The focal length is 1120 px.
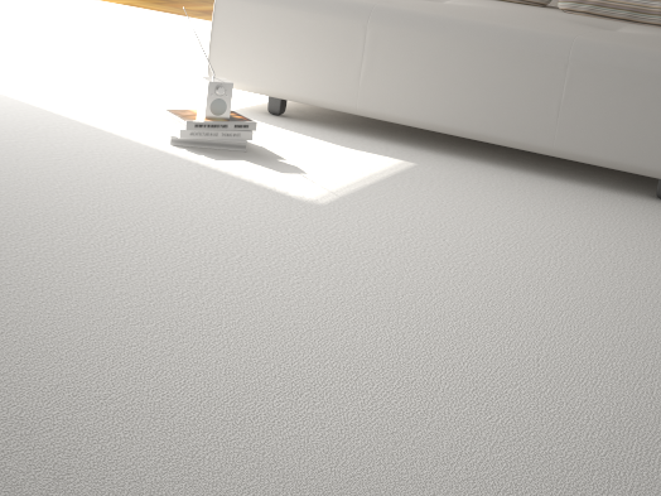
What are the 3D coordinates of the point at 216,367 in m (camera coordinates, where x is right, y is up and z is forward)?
(-0.21, -0.22, 2.09)

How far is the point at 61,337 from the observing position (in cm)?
213

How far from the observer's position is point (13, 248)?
8.44 ft

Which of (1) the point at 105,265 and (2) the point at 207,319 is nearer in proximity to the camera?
(2) the point at 207,319

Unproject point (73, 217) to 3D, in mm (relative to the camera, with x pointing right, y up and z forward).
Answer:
(-656, 78, 2850)

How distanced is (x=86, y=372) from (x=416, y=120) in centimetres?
239

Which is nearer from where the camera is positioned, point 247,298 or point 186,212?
point 247,298

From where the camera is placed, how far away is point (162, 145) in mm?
3737

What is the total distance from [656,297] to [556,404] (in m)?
0.84

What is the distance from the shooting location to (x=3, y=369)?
197cm

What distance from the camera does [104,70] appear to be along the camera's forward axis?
5.02m

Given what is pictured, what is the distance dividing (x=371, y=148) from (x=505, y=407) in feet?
7.05

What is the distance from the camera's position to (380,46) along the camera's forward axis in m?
4.15

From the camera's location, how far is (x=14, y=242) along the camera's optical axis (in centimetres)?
261

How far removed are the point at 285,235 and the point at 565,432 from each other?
1.12 meters

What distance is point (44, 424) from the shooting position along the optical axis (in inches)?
70.9

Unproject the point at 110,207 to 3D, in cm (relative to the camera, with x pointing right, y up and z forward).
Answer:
(-59, 11, 298)

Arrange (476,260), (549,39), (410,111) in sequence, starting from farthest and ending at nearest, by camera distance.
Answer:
(410,111)
(549,39)
(476,260)

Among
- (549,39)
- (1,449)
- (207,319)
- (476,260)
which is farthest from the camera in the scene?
(549,39)

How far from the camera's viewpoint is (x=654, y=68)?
12.3 ft

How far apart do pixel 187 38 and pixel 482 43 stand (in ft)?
9.28

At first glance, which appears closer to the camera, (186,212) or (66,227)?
(66,227)

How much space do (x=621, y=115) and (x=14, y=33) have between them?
3327 millimetres
